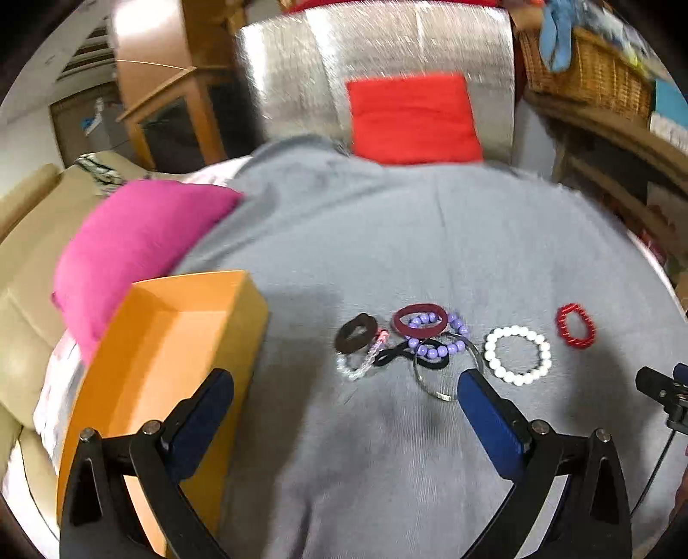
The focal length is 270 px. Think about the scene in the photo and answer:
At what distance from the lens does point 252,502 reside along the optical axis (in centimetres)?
14.0

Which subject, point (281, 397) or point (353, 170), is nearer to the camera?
point (281, 397)

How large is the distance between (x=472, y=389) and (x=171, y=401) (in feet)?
0.843

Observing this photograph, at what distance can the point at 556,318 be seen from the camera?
0.204m

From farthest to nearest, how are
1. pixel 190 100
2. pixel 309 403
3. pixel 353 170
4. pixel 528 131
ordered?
1. pixel 528 131
2. pixel 190 100
3. pixel 353 170
4. pixel 309 403

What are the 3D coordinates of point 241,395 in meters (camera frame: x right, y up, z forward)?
(-0.088, -0.087, 0.204)

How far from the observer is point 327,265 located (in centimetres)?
32.1

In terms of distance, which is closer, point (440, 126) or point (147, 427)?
point (147, 427)

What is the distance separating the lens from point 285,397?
205 mm

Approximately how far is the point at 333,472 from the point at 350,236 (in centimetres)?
29.3

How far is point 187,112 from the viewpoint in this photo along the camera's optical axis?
0.626m

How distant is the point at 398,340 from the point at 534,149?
3.511 feet

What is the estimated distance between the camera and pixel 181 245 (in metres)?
0.353

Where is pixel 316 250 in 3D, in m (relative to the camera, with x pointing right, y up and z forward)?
(-0.036, 0.059, 0.350)

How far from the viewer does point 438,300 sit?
0.821 ft

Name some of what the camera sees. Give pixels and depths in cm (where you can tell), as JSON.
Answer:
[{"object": "open orange box", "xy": [172, 344], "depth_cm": 25.6}, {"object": "red cushion", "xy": [413, 118], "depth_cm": 64.7}, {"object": "maroon band", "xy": [420, 319]}, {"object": "wicker basket", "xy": [589, 69]}, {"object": "dark brown ring", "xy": [355, 334]}, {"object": "white bead bracelet", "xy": [517, 355]}]

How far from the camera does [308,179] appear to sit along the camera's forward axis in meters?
0.506

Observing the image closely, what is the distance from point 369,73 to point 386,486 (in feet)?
3.400
